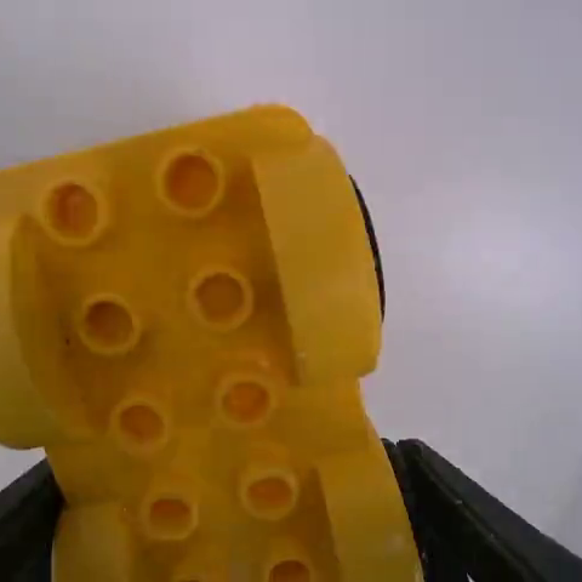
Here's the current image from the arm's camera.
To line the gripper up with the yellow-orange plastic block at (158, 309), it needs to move 0.012 metres to the left.
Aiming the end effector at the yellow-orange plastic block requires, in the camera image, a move up.
